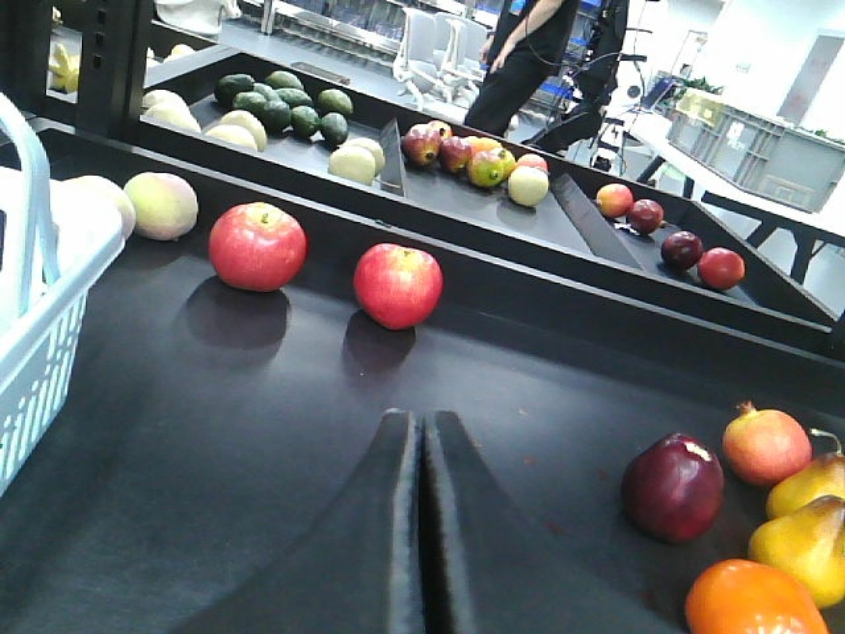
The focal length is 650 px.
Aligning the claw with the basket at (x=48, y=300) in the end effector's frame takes 0.178 metres left and 0.046 metres down.
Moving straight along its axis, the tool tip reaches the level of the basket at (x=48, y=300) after 0.198 metres.
